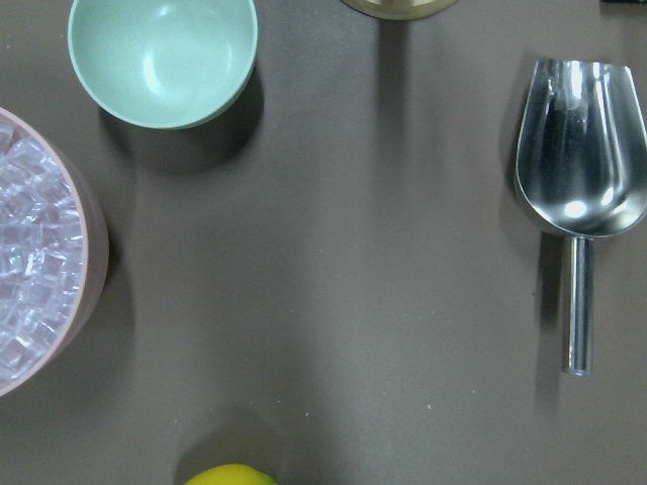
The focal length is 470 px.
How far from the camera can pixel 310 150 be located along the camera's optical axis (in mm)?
376

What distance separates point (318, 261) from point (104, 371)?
19.6 cm

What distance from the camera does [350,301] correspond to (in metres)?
0.373

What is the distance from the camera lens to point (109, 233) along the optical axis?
0.381 meters

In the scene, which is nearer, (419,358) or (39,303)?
(39,303)

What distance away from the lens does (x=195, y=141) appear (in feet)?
1.246

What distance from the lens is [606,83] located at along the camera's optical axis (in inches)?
13.63

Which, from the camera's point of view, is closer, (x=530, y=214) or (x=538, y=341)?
(x=530, y=214)

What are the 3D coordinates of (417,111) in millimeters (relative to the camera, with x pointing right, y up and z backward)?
(74, 103, -373)

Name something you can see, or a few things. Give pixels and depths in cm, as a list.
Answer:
- shiny metal scoop (581, 172): 34.2 cm

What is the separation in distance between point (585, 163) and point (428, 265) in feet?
0.447

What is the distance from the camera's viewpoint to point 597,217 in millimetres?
332

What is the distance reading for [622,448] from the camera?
0.364 metres

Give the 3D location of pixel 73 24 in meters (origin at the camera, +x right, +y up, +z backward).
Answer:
(-0.177, 0.152, -0.327)

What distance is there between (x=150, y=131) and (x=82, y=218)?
123 mm

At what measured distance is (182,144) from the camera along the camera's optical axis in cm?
38.0

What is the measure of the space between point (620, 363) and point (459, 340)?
0.126 m
